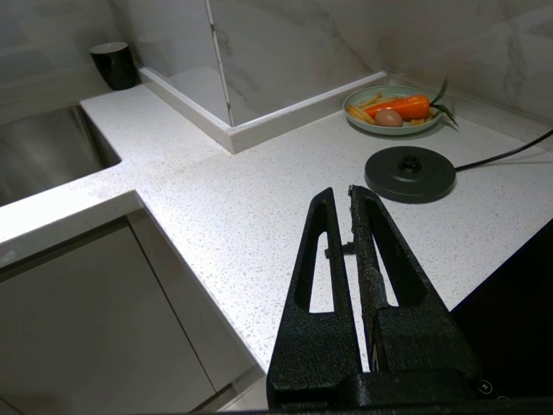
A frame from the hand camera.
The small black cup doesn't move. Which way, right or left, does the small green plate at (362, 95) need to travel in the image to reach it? left
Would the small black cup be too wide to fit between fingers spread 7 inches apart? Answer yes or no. no
